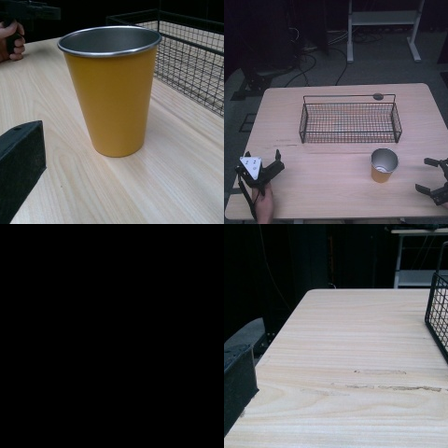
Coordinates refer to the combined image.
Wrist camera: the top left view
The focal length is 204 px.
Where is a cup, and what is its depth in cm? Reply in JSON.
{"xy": [112, 86], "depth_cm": 15.5}
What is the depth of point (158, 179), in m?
0.18
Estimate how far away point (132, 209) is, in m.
0.16
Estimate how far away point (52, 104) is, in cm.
30.3
